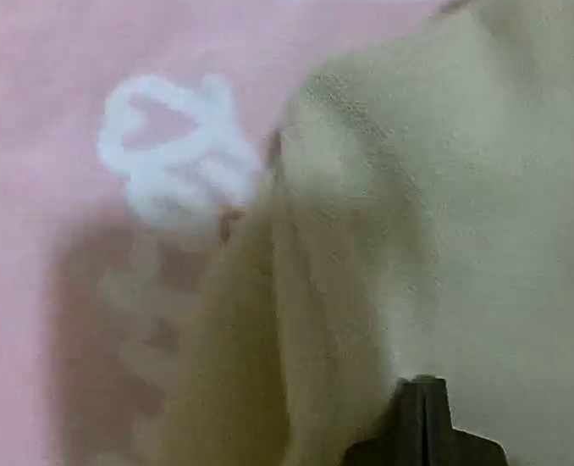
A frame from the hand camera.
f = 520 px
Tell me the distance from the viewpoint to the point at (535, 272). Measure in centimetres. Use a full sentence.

Relative to the camera, the point at (535, 272) sits at a depth of 12.6 cm.

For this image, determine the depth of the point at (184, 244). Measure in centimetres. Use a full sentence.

The point at (184, 244) is at a depth of 14.4 cm.

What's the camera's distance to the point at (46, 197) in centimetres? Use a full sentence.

The camera is separated from the point at (46, 197) by 15.0 cm.

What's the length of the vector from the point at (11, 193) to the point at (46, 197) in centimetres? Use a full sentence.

The distance from the point at (11, 193) to the point at (46, 197) is 1.4 cm.

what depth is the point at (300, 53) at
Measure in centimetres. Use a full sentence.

Seen from the camera, the point at (300, 53) lies at a depth of 15.1 cm.

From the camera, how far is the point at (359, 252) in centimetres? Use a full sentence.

The range from the camera to the point at (359, 252) is 12.6 cm.

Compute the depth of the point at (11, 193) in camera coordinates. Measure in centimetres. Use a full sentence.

The depth of the point at (11, 193) is 15.0 cm.

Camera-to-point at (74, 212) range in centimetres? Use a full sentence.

The scene depth at the point at (74, 212) is 14.8 cm.

